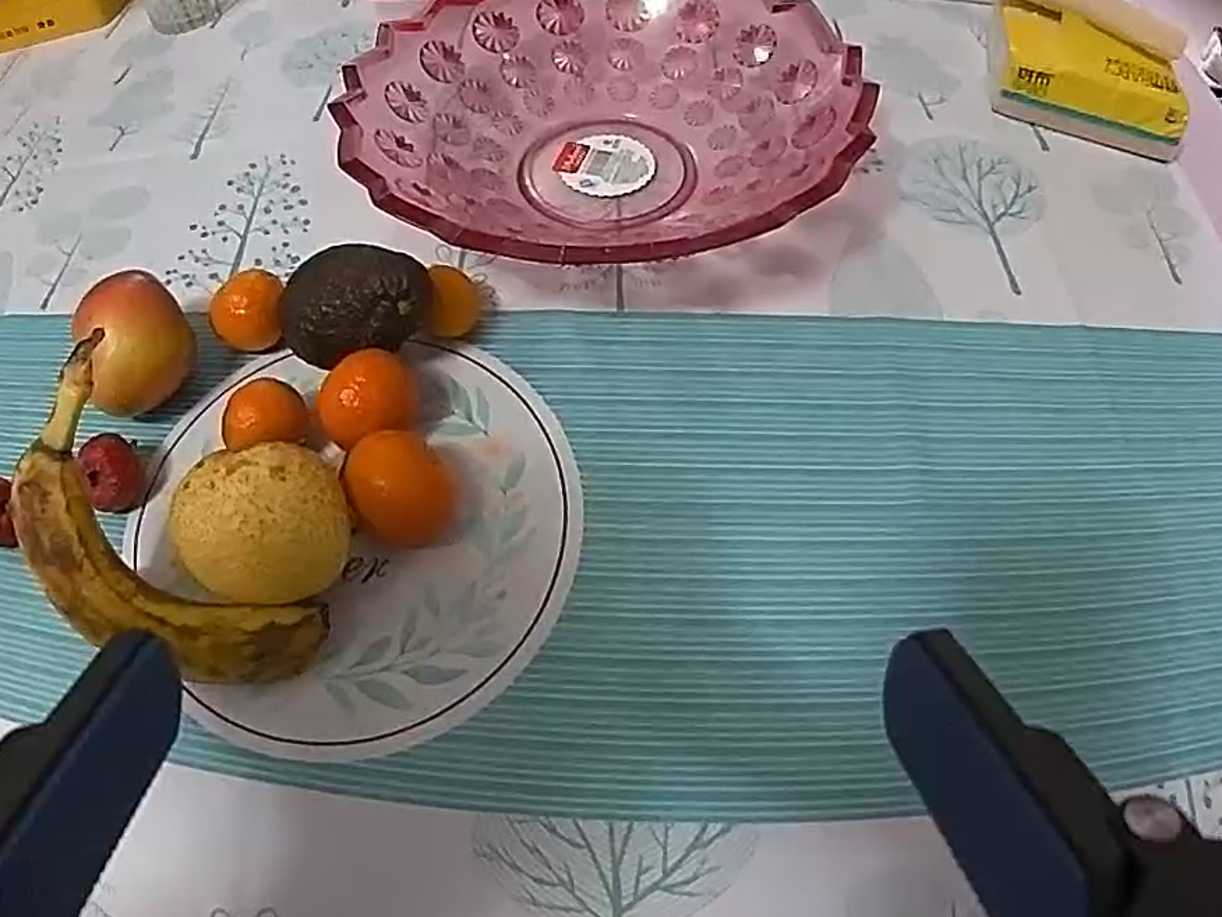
Judging by the image, how wide do you think the avocado is?
(A) 95 mm (B) 196 mm (C) 46 mm (D) 405 mm
C

What distance is the avocado from the camera at?
(A) 189 mm (B) 348 mm (C) 640 mm (D) 1177 mm
B

Which of the two, the white plate or the pink bowl, is further from the camera?
(A) the pink bowl (B) the white plate
A

What depth would a depth sensor at the camera report for the apple at pixel (145, 355)?
(A) 97 mm (B) 186 mm (C) 689 mm (D) 358 mm
D

